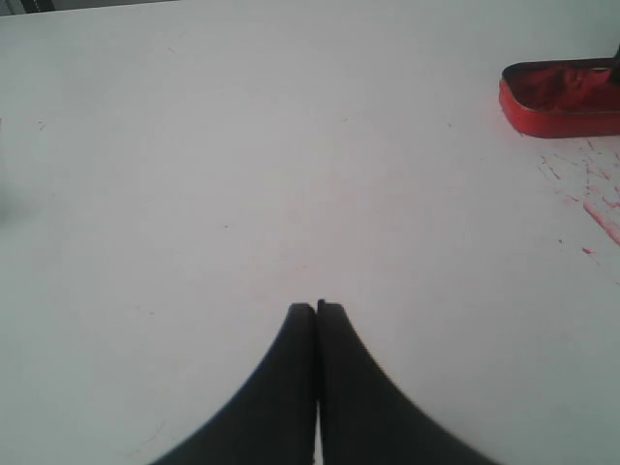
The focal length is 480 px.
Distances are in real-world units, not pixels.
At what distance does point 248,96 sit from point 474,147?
0.24 meters

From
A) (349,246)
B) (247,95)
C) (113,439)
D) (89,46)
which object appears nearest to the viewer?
(113,439)

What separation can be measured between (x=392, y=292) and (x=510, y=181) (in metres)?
0.15

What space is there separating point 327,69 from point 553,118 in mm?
242

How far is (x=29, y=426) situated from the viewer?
0.25 metres

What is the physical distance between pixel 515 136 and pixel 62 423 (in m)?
0.40

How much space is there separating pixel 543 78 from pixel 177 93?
36.5cm

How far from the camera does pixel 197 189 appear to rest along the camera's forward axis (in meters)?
0.39

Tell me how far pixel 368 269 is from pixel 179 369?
0.13 meters

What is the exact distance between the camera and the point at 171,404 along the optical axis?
0.25 metres

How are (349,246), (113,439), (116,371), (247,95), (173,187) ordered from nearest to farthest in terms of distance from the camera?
(113,439) → (116,371) → (349,246) → (173,187) → (247,95)

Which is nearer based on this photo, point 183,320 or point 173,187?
point 183,320

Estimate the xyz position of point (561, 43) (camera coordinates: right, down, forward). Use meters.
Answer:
(0.285, -0.189, 0.543)

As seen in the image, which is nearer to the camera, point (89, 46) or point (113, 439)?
point (113, 439)

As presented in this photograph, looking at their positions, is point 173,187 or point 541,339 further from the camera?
point 173,187

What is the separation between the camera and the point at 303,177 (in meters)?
0.40

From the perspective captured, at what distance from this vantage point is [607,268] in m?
0.31

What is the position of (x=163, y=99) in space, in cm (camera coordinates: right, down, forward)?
(-15.4, -11.9, 51.1)

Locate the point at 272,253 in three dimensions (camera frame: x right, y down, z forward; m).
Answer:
(-0.025, 0.030, 0.333)

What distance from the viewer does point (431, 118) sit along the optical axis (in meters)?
0.45

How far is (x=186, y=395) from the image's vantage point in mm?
256

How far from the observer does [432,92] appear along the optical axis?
487mm

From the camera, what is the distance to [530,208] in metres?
0.35
